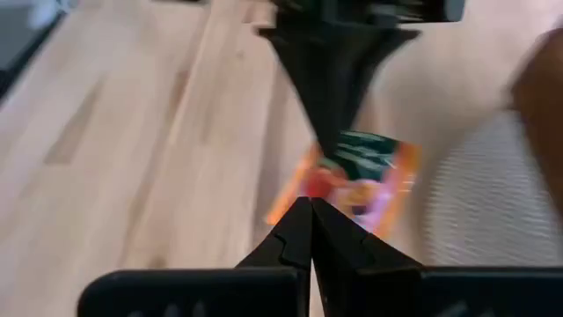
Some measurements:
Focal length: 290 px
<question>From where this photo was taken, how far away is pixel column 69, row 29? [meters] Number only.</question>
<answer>0.381</answer>
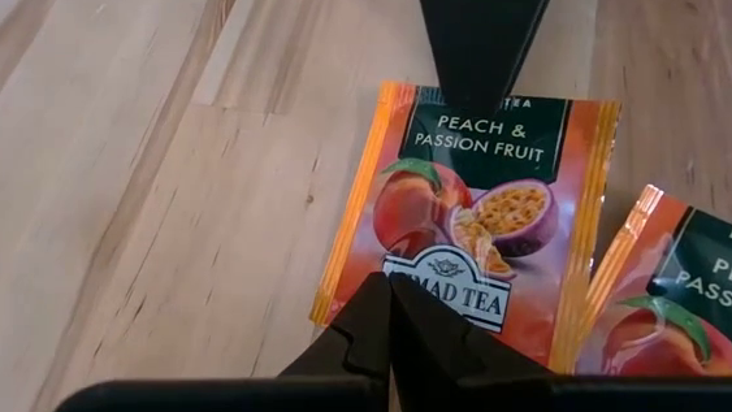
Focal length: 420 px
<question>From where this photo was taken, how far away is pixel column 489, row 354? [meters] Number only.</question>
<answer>0.064</answer>
